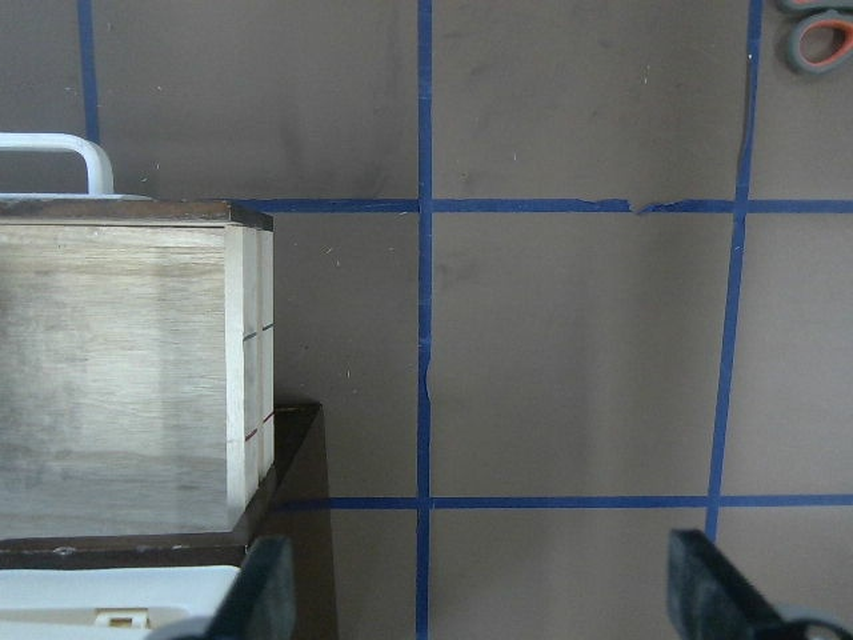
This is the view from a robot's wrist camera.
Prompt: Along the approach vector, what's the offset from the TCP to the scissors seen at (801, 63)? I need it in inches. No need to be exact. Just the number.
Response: 12

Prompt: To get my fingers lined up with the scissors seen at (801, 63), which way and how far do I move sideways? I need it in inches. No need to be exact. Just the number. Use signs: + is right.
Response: 10

